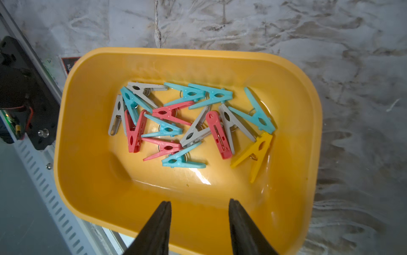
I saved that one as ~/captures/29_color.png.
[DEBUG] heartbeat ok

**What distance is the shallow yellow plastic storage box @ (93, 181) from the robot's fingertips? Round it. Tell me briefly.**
Approximately 0.15 m.

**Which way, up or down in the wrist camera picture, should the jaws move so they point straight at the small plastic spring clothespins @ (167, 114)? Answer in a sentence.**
It's up.

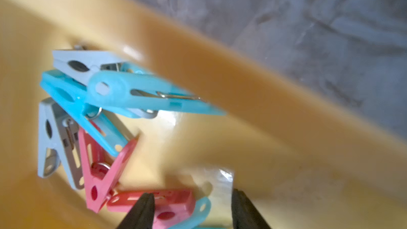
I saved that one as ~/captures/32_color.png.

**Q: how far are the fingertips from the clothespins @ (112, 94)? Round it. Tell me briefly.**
About 0.07 m from the clothespins @ (112, 94).

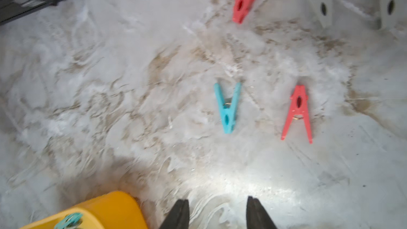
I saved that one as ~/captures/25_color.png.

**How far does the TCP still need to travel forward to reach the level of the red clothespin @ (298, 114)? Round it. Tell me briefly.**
Close to 0.10 m.

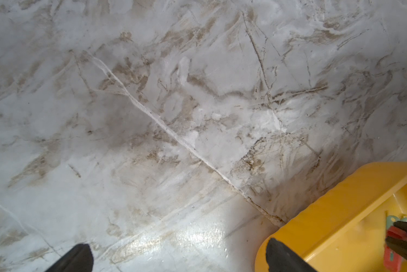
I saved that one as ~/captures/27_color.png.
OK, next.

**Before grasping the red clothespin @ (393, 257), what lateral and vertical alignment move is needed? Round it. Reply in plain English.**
0.23 m to the right and 0.10 m down, then it's aligned.

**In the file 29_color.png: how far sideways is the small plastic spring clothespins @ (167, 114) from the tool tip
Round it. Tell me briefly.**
0.04 m to the left, roughly.

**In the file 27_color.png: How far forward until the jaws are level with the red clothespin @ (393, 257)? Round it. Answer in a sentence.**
I'd say 0.06 m.

